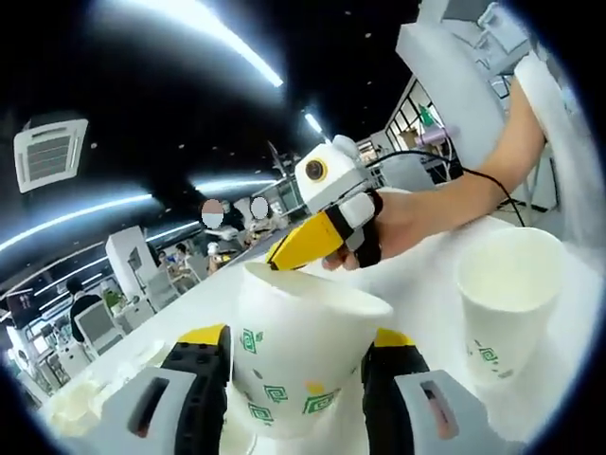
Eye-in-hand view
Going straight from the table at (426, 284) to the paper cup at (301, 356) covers 0.20 m.
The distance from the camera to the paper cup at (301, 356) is 0.07 m.
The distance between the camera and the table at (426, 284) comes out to 0.20 m.
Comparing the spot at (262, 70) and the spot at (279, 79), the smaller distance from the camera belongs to the spot at (262, 70).
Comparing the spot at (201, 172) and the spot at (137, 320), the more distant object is the spot at (201, 172).
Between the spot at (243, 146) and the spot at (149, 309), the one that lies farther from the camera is the spot at (243, 146).
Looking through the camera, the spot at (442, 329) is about 0.13 m away.
